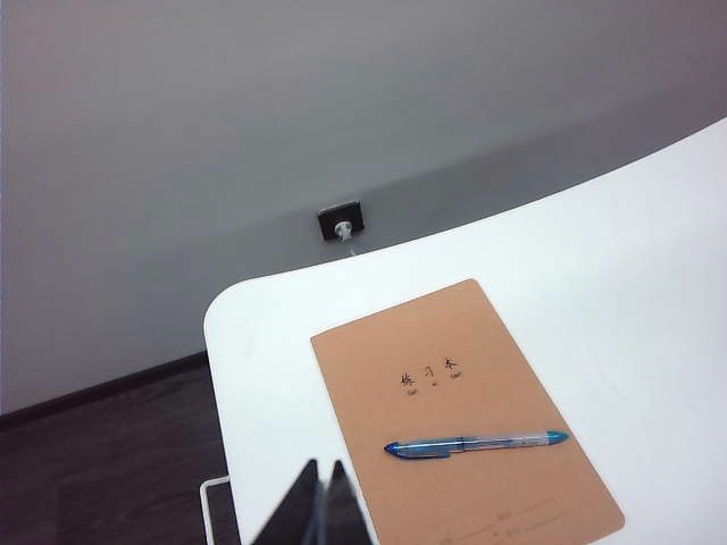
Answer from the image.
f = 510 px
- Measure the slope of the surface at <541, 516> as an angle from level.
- 2 deg.
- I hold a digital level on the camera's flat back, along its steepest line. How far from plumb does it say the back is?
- 53 deg.
